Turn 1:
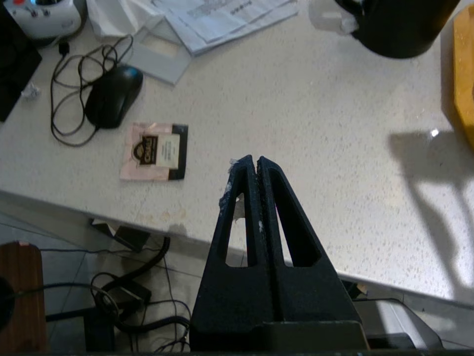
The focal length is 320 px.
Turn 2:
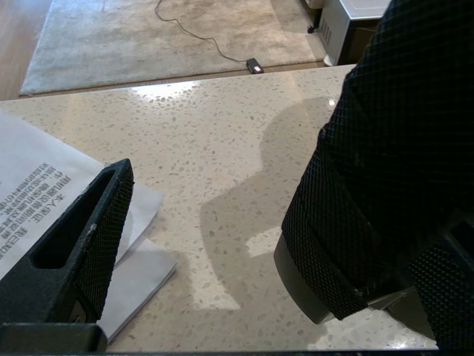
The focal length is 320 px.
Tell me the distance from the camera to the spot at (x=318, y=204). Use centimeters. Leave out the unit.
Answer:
7.9
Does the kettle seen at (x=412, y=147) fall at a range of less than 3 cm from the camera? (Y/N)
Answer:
N
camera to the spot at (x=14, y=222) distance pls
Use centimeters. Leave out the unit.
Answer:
20.6
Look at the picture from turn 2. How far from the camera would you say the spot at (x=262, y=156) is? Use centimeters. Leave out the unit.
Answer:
24.6
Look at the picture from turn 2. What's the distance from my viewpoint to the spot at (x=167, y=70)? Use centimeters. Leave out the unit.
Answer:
164.0
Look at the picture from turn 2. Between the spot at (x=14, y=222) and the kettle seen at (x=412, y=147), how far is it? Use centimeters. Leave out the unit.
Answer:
23.6
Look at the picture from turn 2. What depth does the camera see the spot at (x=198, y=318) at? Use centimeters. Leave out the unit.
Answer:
18.0
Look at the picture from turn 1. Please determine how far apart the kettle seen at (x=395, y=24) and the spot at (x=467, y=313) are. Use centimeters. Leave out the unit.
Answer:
108.3
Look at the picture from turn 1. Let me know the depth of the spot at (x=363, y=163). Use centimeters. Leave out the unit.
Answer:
45.8
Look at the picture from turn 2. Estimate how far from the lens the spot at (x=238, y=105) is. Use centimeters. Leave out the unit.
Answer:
27.8
